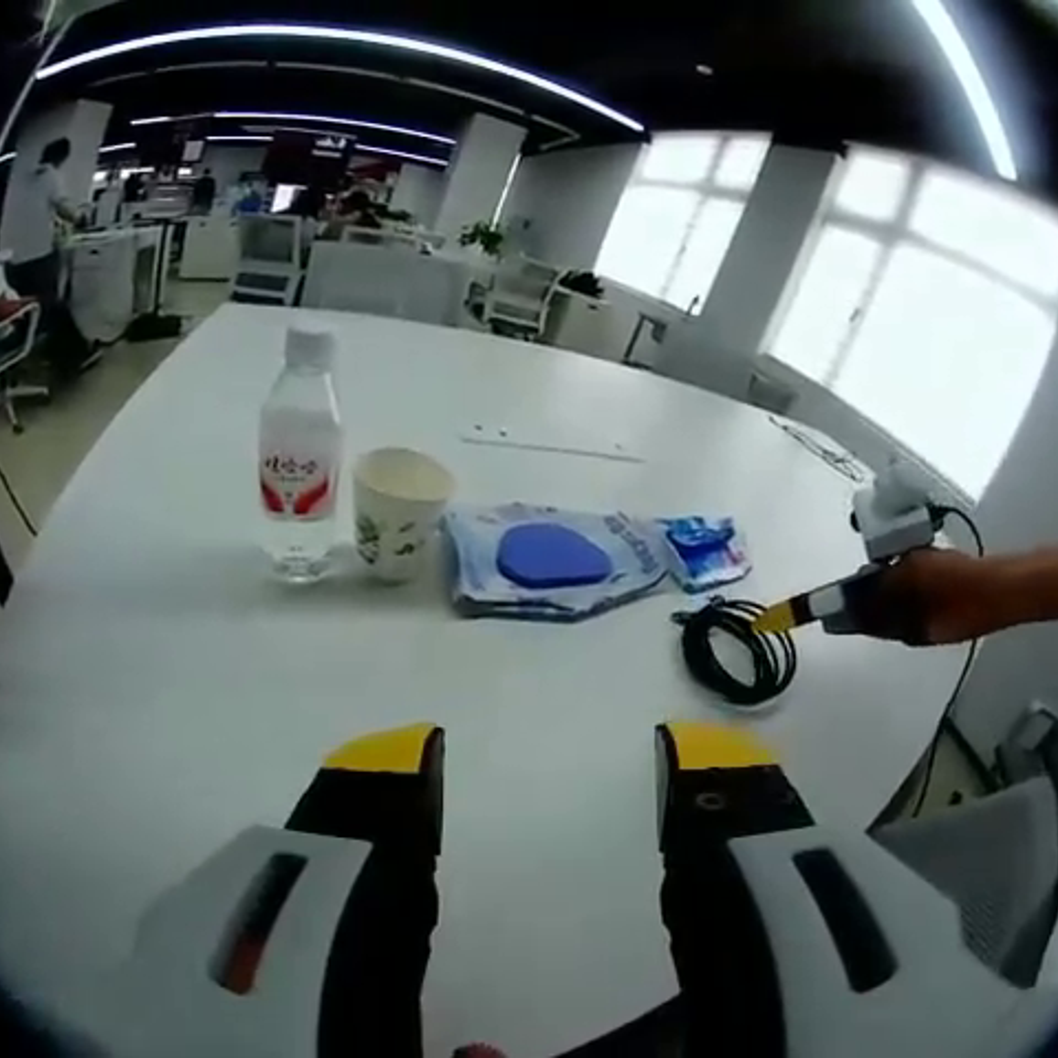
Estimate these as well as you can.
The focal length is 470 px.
Would you say the paper cup or the blue tissue pack is farther from the camera?
Comparing the blue tissue pack and the paper cup, the more distant object is the blue tissue pack.
What's the depth of the thin pale strip in this frame? In m, please.
The camera is separated from the thin pale strip by 0.616 metres.
In the real world, how long is the paper cup? In m, please.
The span of the paper cup along its longest direction is 0.096 metres.
So how far away from us is the blue disc in this picture? In m, please.
The blue disc lies at roughly 0.403 metres from the camera.
How far would I have to move to get from the thin pale strip at (543,446) to the blue disc at (549,554) in a straight line? In m, please.
Between the thin pale strip and the blue disc, the distance is 0.250 metres.
